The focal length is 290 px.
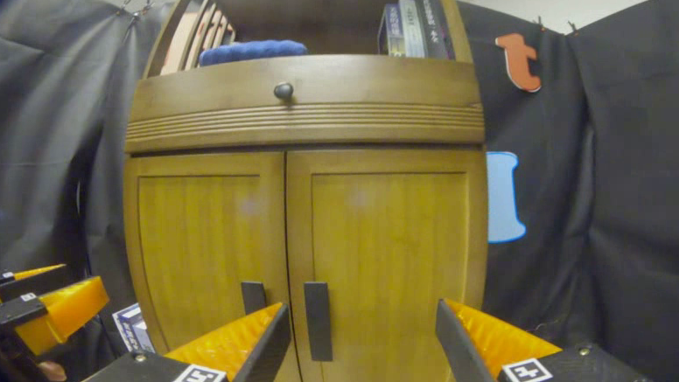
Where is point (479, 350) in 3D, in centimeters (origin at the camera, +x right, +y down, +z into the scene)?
(5.7, 7.6, 8.9)

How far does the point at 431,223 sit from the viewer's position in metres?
0.357

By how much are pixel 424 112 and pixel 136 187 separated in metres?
0.448

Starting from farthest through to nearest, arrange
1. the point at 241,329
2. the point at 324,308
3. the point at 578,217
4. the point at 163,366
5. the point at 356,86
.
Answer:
the point at 578,217 → the point at 356,86 → the point at 324,308 → the point at 241,329 → the point at 163,366

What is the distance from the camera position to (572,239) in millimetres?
735

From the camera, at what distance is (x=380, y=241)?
1.175ft

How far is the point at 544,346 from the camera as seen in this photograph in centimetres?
7.6

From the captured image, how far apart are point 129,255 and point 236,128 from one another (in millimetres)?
289

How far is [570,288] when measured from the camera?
0.738 m

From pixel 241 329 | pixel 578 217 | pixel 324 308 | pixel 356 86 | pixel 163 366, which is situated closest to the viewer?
pixel 163 366

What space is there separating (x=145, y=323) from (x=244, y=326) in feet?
1.350

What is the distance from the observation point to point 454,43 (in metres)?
0.395

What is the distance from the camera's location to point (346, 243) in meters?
0.359

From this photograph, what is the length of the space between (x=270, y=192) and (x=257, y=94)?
157 mm

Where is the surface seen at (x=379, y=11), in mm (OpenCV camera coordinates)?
(106, -599, 661)

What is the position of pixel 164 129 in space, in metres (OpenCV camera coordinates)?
(-0.266, -0.103, 0.354)

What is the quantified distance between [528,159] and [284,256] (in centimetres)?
80.9

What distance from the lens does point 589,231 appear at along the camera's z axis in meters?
0.724

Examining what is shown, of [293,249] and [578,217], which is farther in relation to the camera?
[578,217]

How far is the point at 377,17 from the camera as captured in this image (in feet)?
2.269

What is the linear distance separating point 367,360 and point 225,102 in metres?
0.480

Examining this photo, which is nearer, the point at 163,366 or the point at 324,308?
the point at 163,366
